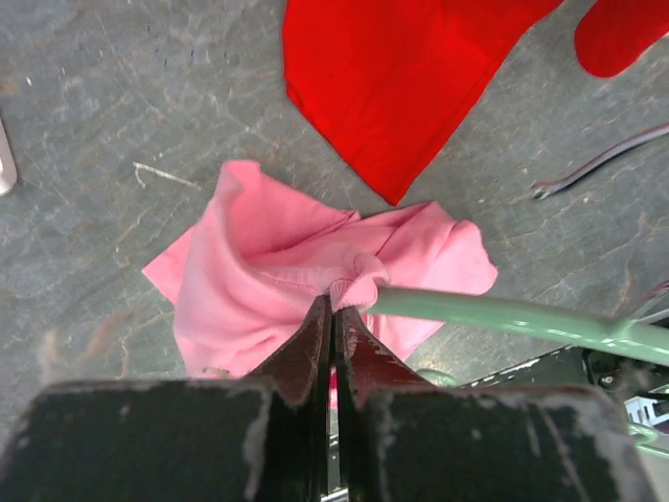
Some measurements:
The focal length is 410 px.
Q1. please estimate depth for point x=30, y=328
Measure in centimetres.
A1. approx. 40.0cm

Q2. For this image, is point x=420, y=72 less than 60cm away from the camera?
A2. yes

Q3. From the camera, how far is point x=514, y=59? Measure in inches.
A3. approx. 17.2in

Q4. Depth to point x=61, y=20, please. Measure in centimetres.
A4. approx. 38.8cm

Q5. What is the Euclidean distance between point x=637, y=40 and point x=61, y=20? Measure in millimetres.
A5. approx. 502mm

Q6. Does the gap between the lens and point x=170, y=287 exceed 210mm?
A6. yes

